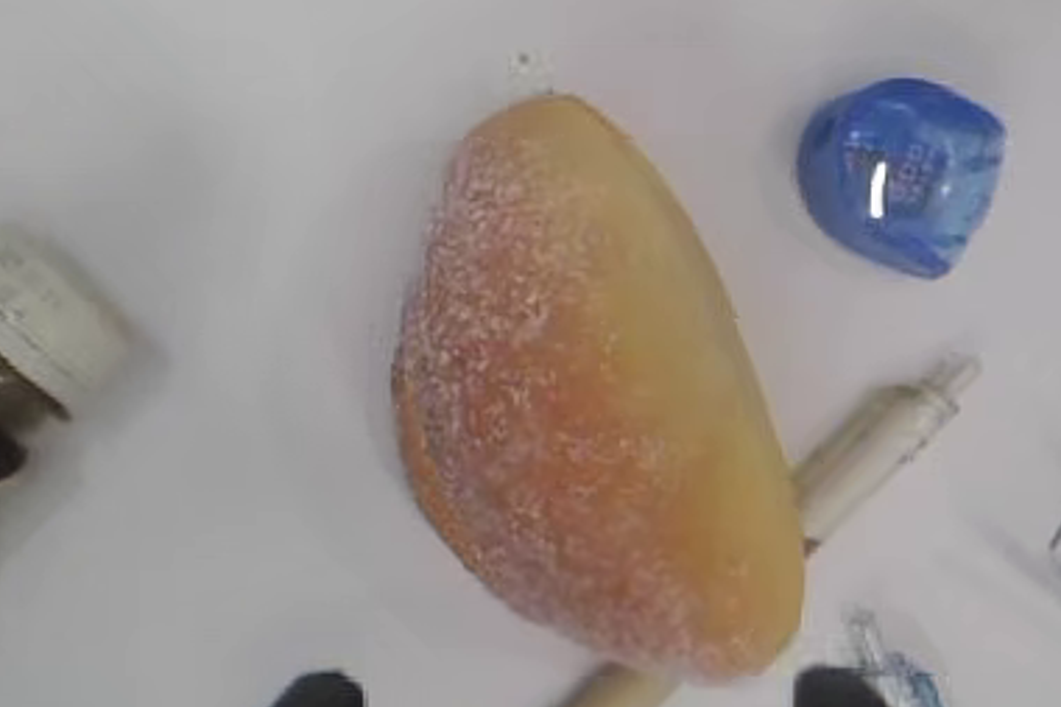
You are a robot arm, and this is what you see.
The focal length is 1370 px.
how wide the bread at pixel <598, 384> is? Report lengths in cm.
6.8 centimetres
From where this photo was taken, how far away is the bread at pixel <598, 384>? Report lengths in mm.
220 millimetres
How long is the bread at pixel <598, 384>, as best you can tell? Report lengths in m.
0.100 metres
